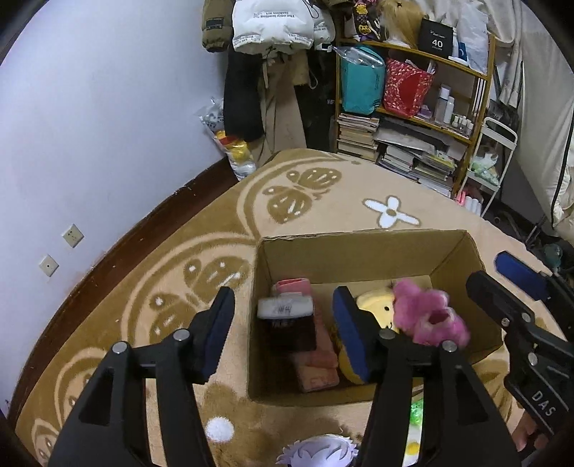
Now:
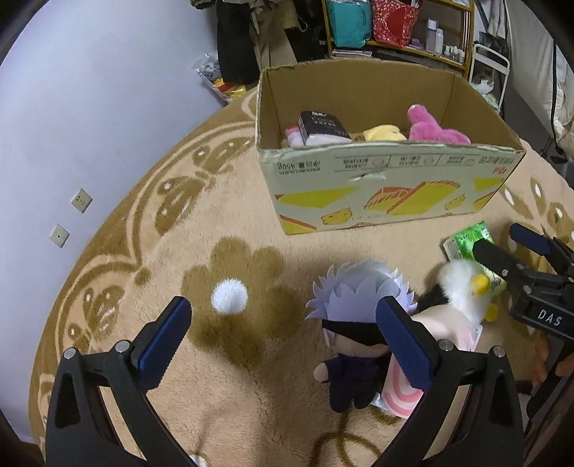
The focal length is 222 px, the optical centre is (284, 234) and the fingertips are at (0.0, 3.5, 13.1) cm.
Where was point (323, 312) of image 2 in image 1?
[288, 462]
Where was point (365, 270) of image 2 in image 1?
[322, 442]
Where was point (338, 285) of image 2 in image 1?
[301, 449]
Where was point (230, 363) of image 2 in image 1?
out of view
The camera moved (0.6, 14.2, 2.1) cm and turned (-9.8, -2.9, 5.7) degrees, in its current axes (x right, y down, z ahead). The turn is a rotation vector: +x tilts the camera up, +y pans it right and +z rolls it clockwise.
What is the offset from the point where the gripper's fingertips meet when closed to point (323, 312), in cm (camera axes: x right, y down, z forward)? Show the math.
In image 1: (288, 462)
Lens distortion: too large to triangulate
Estimated depth ~ 14.0 cm
Right of the camera ~ 2.6 cm
Down from the camera ~ 5.2 cm
Offset = (right, down, depth) - fingertips = (2.6, 5.2, 14.0) - (0.0, 3.5, 13.1) = (2.6, 1.7, 0.9) cm
Between the fingers? no
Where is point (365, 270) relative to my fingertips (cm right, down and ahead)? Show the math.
In image 1: (322, 442)
Lens distortion: too large to triangulate
Estimated depth ~ 14.2 cm
Right of the camera ~ 5.5 cm
Down from the camera ~ 2.4 cm
Offset = (right, down, depth) - fingertips = (5.5, 2.4, 14.2) - (0.0, 3.5, 13.1) = (5.5, -1.1, 1.1) cm
Between the fingers? no
